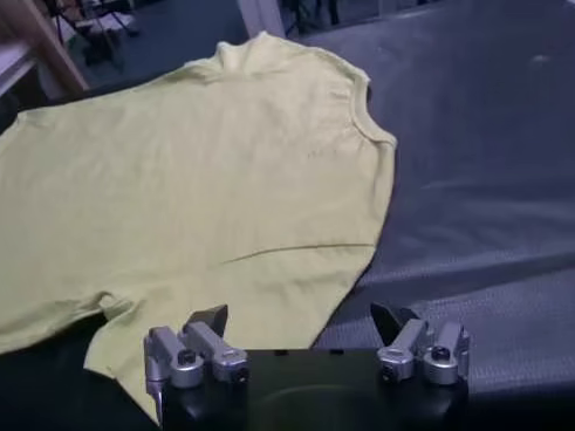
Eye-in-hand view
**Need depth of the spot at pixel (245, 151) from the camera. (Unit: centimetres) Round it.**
Depth: 43 centimetres.

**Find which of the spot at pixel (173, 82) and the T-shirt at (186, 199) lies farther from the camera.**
Looks like the spot at pixel (173, 82).

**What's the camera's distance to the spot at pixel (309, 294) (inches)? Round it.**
Approximately 11 inches.

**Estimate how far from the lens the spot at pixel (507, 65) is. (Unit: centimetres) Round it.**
Roughly 45 centimetres.

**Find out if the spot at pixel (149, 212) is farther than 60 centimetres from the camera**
No.

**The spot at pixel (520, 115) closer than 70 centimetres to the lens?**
Yes.

